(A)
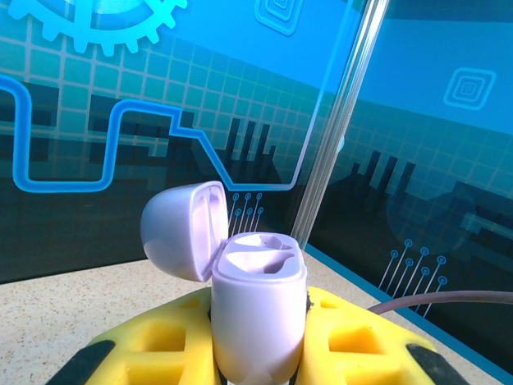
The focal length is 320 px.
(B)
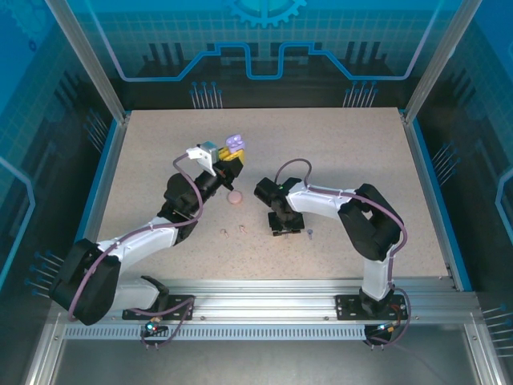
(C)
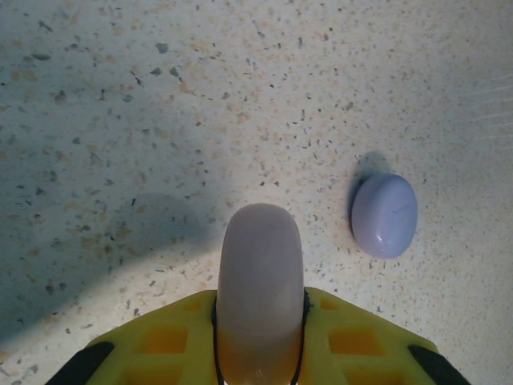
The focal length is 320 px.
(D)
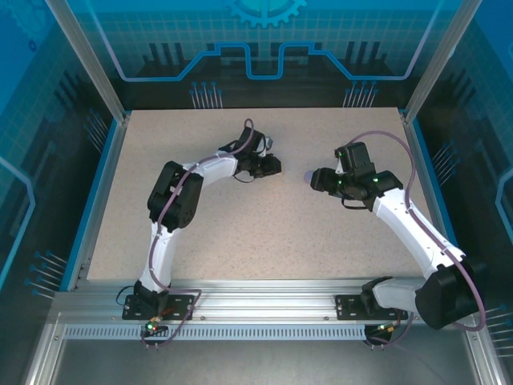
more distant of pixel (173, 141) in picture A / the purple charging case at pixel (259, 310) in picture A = Pixel (173, 141) in picture A.
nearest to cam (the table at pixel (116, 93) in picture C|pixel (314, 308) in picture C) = Pixel (314, 308) in picture C.
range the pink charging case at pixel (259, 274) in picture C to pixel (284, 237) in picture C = 0.011 meters.
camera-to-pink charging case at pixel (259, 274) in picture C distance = 0.072 meters.
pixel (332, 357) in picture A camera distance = 0.062 meters.
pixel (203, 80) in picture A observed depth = 0.557 meters.
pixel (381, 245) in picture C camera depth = 0.173 meters.
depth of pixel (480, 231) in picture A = 0.627 meters.
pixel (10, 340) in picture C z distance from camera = 0.088 meters.
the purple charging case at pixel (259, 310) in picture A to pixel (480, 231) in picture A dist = 0.718 meters.
